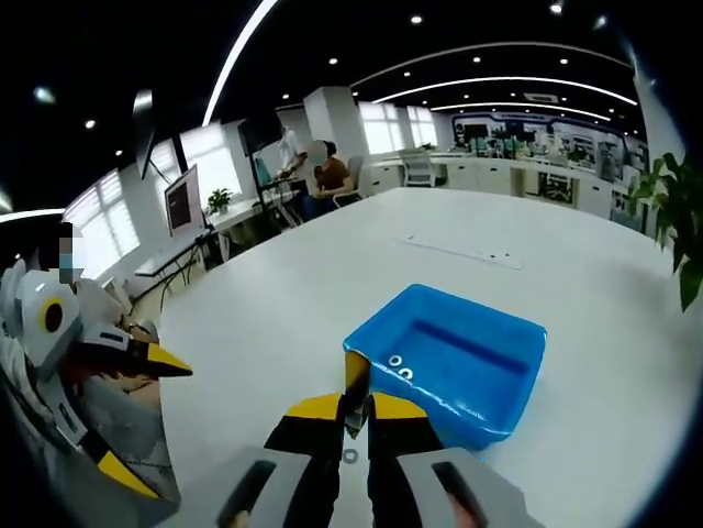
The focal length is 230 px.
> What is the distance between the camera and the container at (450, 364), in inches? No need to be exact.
About 9 inches.
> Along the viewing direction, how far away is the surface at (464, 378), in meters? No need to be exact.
Looks like 0.20 meters.
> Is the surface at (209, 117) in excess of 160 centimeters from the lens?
yes
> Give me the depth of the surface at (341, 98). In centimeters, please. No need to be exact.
339 centimeters from the camera.
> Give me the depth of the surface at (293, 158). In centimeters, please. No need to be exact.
228 centimeters, roughly.
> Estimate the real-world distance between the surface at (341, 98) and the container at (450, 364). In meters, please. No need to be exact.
It's about 4.72 meters.
